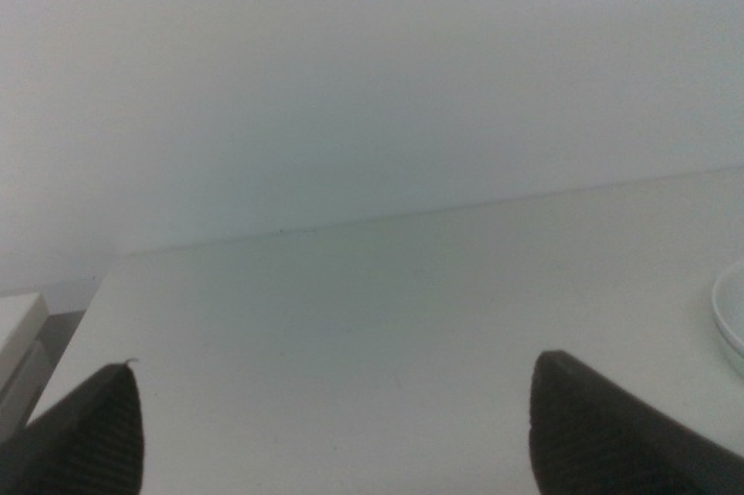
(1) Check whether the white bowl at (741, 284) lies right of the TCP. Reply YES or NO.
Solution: YES.
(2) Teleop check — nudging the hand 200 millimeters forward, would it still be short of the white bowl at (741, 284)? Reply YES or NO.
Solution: YES.
